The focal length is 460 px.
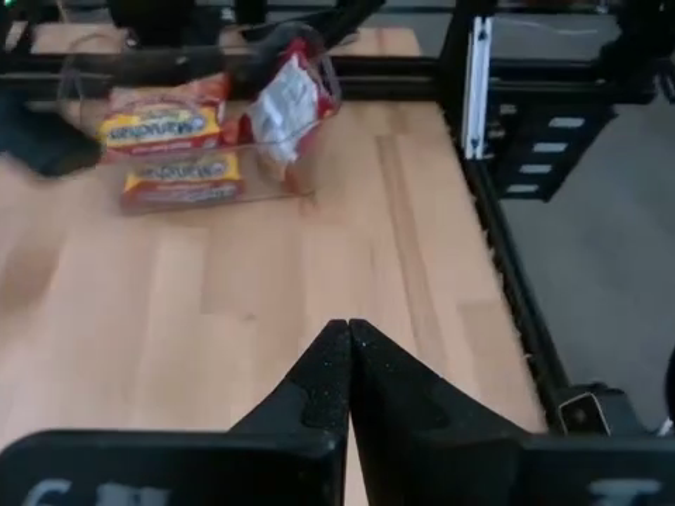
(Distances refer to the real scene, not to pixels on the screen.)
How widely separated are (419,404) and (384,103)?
579mm

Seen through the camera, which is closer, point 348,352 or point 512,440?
point 512,440

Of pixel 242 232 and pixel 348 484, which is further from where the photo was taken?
pixel 242 232

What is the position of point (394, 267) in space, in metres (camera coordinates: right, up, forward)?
(0.054, -0.014, 0.451)

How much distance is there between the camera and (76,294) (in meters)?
0.396

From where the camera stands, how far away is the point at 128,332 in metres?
0.381

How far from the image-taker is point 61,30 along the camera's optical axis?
615mm

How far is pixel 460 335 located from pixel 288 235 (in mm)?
189

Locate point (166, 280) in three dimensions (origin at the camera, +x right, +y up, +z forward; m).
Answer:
(-0.161, -0.026, 0.415)

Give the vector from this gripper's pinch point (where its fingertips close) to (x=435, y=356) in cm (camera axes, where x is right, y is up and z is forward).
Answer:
(8.2, -7.0, 29.2)

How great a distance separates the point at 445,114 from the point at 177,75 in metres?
0.338

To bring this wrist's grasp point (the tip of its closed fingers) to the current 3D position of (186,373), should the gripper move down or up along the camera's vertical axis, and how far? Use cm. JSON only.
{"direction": "down", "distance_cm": 8.0}

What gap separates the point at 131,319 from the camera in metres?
0.388

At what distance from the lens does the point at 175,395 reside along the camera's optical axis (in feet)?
1.166

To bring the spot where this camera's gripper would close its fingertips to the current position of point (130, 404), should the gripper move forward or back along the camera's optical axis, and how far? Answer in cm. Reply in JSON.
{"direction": "forward", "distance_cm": 23.7}

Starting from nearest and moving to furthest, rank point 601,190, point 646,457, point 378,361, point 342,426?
1. point 646,457
2. point 342,426
3. point 378,361
4. point 601,190

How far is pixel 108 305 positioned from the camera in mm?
393

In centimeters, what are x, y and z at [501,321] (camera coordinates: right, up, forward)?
(14.9, -6.3, 43.0)

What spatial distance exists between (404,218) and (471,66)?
0.666ft

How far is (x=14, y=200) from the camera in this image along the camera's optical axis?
44.9 cm

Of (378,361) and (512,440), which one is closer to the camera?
(512,440)

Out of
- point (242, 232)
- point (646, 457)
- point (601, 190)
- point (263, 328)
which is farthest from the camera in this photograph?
point (601, 190)

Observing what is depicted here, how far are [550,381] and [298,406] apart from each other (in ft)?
1.270

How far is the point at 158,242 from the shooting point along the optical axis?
43.8cm

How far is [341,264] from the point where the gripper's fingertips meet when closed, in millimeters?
336

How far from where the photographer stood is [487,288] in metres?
0.449

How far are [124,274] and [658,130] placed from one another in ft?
7.304
